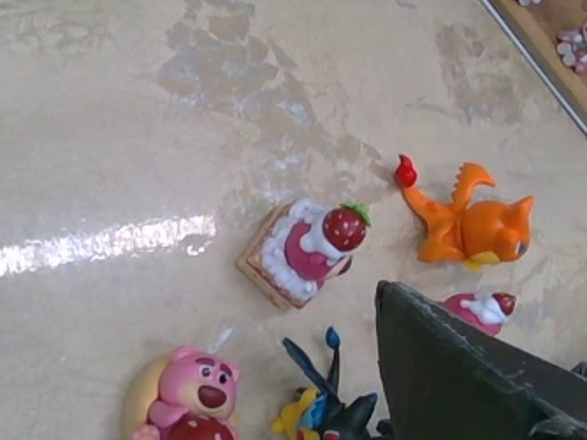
Is the orange creature further left than the gripper is? (yes/no)
no

Please find the distance between the cake toy seen at (306,243) and the gripper's fingertips. Answer in millimeters.
197

Along the approach direction, how far is the orange creature past the fingertips? Answer in millimeters.
160

